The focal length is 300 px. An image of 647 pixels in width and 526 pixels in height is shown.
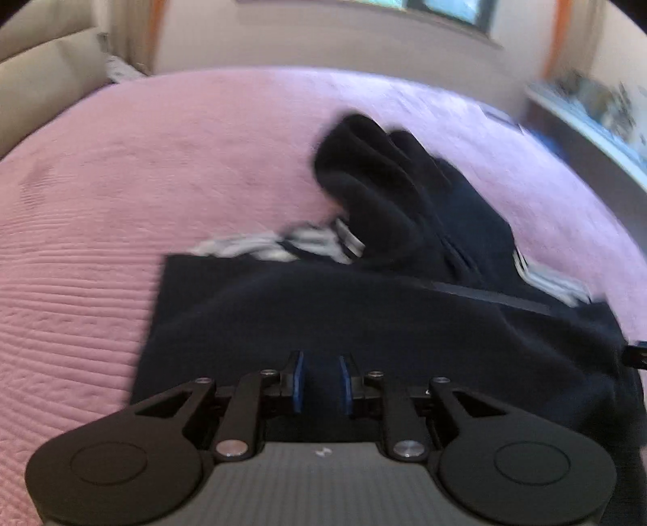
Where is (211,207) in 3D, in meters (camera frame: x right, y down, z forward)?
(-0.122, -0.086, 0.303)

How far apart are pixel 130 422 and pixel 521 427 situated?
0.10 metres

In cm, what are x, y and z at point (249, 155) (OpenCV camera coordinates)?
(-10.5, -18.4, 38.5)

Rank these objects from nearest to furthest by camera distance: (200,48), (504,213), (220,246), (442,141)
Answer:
(220,246)
(504,213)
(442,141)
(200,48)

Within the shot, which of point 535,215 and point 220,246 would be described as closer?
point 220,246

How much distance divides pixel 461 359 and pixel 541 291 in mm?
154

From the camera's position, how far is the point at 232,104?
527 mm

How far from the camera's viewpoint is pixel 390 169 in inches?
11.54

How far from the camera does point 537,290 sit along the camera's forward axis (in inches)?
10.00

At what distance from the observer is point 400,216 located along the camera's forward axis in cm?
25.3

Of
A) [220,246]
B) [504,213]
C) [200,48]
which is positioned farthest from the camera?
[200,48]

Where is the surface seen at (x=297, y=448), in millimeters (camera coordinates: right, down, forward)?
(-6, 37, 63)

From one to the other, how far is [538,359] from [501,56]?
212.7 cm

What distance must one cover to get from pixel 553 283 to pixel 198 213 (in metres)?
0.40

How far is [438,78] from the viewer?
143.1cm

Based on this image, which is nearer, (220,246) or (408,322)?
(408,322)

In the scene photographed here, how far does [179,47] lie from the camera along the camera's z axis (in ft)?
3.85

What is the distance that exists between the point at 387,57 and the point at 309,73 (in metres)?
0.96

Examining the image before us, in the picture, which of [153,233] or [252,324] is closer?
[252,324]

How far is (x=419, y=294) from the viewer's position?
0.683 feet

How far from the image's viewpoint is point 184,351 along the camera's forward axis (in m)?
0.18

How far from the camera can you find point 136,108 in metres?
0.52

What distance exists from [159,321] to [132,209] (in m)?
0.17
